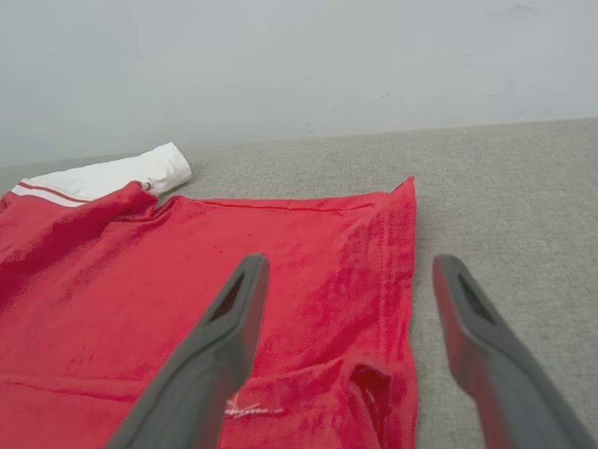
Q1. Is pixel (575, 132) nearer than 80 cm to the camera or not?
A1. yes

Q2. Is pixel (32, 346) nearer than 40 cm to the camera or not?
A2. yes

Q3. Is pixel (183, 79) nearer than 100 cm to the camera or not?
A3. yes

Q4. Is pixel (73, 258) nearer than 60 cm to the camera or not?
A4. yes

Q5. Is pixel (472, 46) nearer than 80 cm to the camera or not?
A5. yes

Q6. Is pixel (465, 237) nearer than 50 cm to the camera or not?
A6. yes

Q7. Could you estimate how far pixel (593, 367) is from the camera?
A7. roughly 16.8 cm

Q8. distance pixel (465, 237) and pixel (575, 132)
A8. roughly 19.5 cm

